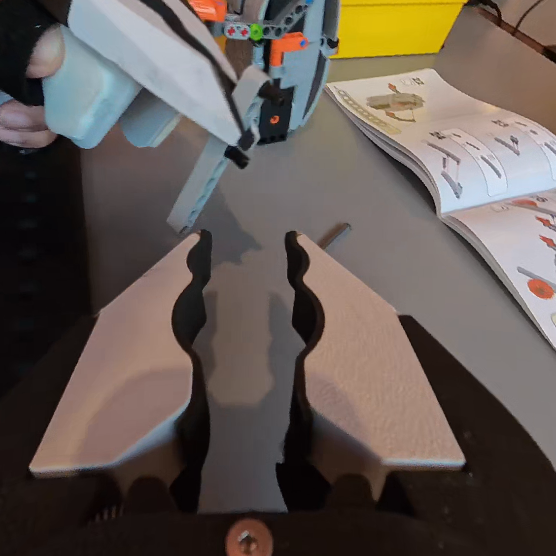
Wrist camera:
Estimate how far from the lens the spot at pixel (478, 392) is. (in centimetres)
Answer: 7.8 cm
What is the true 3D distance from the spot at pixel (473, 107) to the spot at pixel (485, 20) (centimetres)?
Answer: 25.5 cm
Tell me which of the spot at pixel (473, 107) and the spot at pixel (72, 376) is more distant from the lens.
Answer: the spot at pixel (473, 107)
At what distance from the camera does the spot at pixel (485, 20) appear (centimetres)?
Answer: 51.2 cm
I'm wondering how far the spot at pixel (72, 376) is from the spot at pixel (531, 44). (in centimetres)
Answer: 61.6 cm
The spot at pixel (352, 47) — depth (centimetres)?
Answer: 39.7 cm
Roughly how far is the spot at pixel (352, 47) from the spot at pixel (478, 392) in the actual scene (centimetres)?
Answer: 41.0 cm
